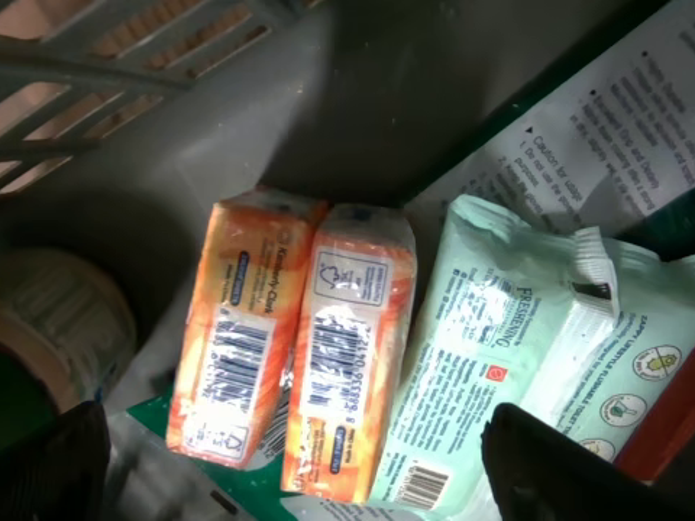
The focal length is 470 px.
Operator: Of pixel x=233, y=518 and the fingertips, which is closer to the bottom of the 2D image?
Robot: pixel x=233, y=518
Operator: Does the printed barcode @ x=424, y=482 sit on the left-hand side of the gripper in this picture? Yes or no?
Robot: no
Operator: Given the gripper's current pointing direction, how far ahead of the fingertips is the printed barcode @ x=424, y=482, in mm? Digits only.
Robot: 45
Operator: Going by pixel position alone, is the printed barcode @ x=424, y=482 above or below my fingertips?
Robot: below
